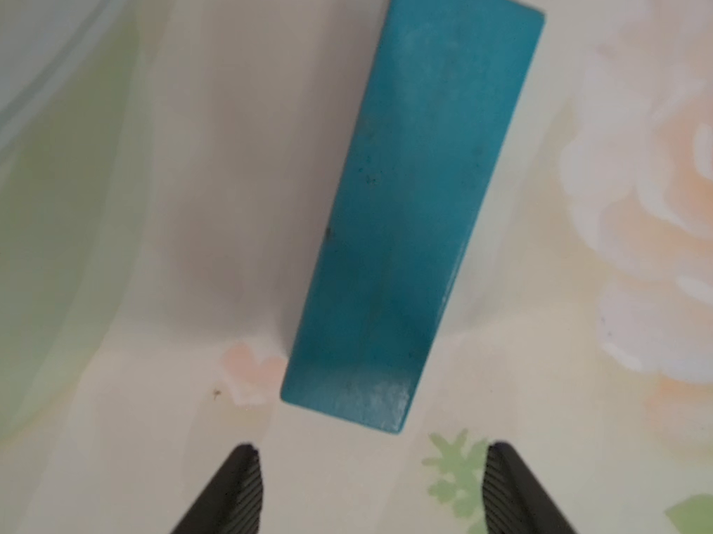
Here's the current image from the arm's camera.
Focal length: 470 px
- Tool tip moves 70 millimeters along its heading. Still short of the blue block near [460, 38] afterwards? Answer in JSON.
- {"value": false}
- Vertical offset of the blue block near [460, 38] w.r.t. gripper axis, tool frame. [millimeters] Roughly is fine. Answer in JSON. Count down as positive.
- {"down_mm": -74}
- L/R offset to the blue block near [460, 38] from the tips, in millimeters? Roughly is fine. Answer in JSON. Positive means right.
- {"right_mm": 16}
